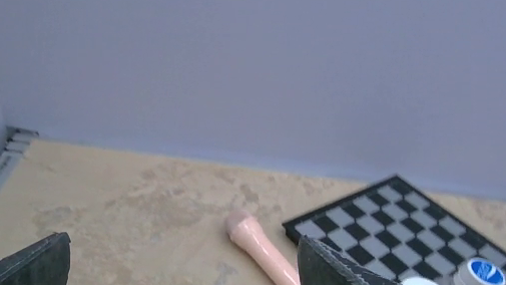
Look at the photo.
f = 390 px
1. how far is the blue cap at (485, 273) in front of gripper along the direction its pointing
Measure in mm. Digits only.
73
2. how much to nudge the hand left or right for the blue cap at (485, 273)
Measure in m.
right: 0.240
